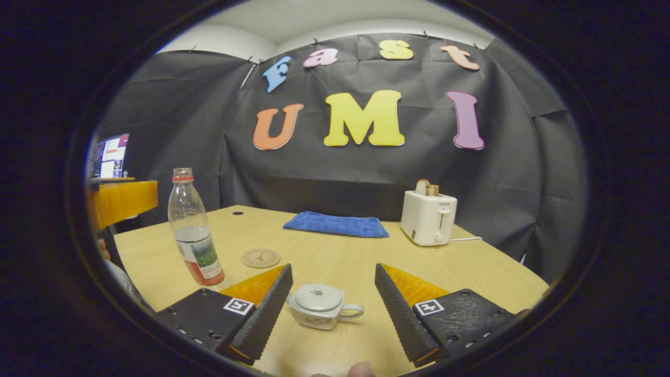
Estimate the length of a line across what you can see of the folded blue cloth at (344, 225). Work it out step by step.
True size ≈ 35.2 cm
Edge pixels: (290, 220), (384, 229)
Size in pixels = √((384 − 290)² + (229 − 220)²) = 94 px
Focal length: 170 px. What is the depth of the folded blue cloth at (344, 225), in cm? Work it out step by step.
Distance from the camera = focal length × true size ÷ size in pixels = 170 × 35.2 ÷ 94 = 63.7 cm
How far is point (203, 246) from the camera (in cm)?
16.2
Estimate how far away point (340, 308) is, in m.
0.140
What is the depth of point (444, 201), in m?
0.395
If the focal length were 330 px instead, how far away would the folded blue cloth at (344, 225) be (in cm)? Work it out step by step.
Distance from the camera = focal length × true size ÷ size in pixels = 330 × 35.2 ÷ 94 = 123.6 cm
